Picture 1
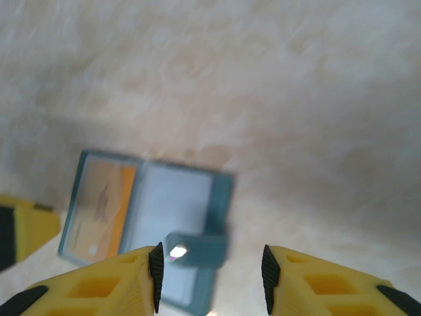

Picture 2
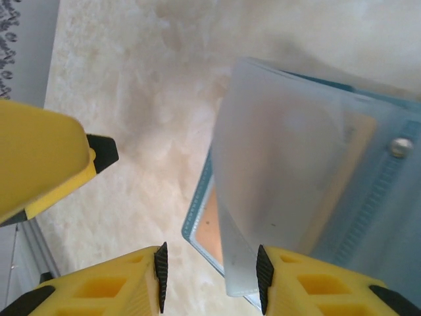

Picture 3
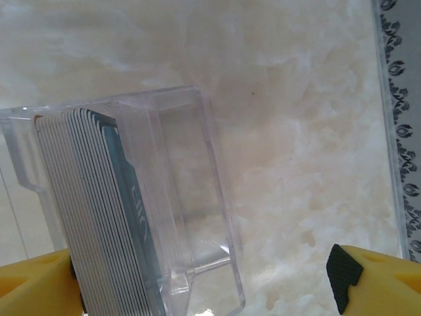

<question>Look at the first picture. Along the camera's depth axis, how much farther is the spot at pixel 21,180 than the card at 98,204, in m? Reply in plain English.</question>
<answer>The depth of the spot at pixel 21,180 minus the depth of the card at 98,204 comes out to 0.066 m.</answer>
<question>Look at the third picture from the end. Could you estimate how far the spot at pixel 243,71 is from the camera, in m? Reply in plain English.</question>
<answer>The z-distance from the camera to the spot at pixel 243,71 is 0.206 m.</answer>
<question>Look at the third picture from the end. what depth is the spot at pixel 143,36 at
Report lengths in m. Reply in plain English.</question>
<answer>The spot at pixel 143,36 appears at a camera distance of 0.254 m.</answer>
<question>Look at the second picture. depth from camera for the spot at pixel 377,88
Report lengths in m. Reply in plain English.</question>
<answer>The distance between the lens and the spot at pixel 377,88 is 0.094 m.</answer>
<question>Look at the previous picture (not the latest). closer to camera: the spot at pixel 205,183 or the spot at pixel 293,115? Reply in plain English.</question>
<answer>Looking at the spot at pixel 205,183 and the spot at pixel 293,115, what sits nearer the lens is the spot at pixel 293,115.</answer>
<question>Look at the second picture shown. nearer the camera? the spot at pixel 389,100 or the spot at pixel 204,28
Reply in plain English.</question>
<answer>For the spot at pixel 389,100 versus the spot at pixel 204,28, closer to the camera is the spot at pixel 389,100.</answer>
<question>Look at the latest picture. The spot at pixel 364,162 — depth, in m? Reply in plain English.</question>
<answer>The spot at pixel 364,162 is at a depth of 0.190 m.</answer>
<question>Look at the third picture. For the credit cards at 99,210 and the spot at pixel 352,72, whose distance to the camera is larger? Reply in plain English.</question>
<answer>Given the credit cards at 99,210 and the spot at pixel 352,72, the farther one from the lens is the spot at pixel 352,72.</answer>
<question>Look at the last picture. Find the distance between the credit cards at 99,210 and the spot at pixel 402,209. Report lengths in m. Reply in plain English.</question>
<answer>The real-world distance between the credit cards at 99,210 and the spot at pixel 402,209 is approximately 0.301 m.</answer>
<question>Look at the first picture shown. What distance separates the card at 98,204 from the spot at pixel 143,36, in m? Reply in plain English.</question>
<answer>Taking depth into account, the card at 98,204 and the spot at pixel 143,36 are 0.166 m apart.</answer>
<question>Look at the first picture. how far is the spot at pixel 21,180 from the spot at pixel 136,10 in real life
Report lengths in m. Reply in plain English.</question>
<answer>In the real scene, the spot at pixel 136,10 and the spot at pixel 21,180 are separated by 0.227 m, point to point.</answer>
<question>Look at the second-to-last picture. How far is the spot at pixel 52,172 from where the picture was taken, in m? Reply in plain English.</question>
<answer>The estimated depth of the spot at pixel 52,172 from the camera is 0.065 m.</answer>
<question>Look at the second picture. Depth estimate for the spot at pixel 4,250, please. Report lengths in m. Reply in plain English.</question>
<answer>In camera coordinates, the spot at pixel 4,250 has a depth of 0.500 m.</answer>
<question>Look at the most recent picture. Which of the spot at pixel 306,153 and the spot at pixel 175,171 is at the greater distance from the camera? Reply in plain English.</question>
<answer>Out of the spot at pixel 306,153 and the spot at pixel 175,171, the one further from the camera is the spot at pixel 306,153.</answer>
